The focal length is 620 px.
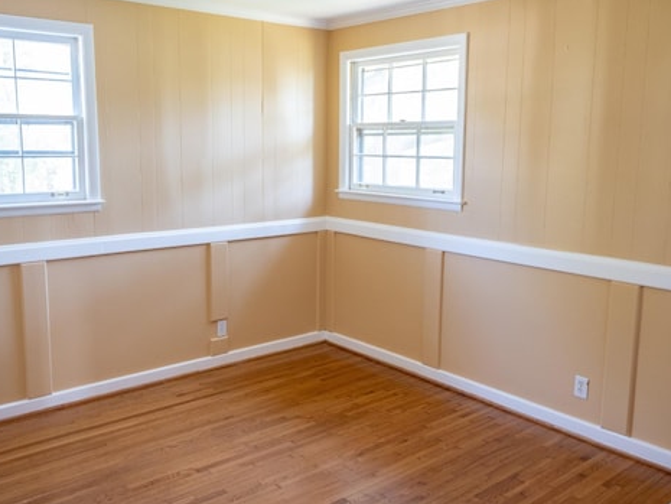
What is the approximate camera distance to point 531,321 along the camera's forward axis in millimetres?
3855

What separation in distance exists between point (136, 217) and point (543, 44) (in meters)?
2.73

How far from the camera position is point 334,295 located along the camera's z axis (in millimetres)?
5224

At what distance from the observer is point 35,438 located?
348 centimetres

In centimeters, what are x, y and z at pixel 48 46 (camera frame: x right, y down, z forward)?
(-172, -123, 362)

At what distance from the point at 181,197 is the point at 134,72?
2.87 feet

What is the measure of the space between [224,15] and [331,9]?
2.49ft

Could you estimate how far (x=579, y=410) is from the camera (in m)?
3.68

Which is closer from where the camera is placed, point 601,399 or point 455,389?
point 601,399

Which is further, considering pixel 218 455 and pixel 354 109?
pixel 354 109

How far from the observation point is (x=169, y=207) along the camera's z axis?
4.22 metres

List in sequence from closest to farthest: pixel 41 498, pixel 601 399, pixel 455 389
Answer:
pixel 41 498 < pixel 601 399 < pixel 455 389

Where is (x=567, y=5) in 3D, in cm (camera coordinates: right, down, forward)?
(128, -136, 348)

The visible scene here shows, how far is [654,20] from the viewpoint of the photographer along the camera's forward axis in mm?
3157

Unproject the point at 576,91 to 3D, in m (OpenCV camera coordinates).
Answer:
(1.33, -0.89, 3.50)

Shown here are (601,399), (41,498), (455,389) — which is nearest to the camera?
(41,498)

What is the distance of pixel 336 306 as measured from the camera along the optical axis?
5.22m

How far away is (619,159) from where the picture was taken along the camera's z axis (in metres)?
3.37

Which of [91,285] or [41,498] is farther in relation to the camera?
[91,285]

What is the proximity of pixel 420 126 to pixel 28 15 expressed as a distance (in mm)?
2585

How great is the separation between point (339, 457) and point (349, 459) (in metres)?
0.06

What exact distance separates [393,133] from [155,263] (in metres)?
1.96

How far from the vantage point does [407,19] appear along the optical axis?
434cm
